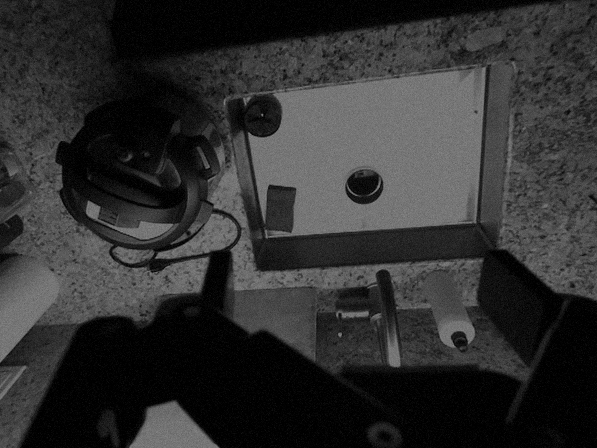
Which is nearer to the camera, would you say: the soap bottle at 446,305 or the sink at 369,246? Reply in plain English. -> the soap bottle
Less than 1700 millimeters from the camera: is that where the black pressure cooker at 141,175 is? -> Yes
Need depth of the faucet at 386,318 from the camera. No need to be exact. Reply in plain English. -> Depth: 699 millimeters.
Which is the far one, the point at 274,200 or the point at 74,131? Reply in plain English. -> The point at 274,200 is the more distant one.
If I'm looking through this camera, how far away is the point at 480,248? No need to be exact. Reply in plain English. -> Roughly 1036 millimeters.
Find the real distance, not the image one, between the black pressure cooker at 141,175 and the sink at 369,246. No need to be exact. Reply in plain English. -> About 594 millimeters, straight-line.
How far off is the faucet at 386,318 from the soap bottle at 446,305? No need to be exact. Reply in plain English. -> Somewhere around 278 millimeters.
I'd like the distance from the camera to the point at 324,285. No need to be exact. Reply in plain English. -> I'd say 1045 millimeters.
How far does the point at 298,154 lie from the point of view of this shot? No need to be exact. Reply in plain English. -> Its depth is about 1083 millimeters.
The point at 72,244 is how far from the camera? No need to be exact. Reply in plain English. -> That's 1016 millimeters.
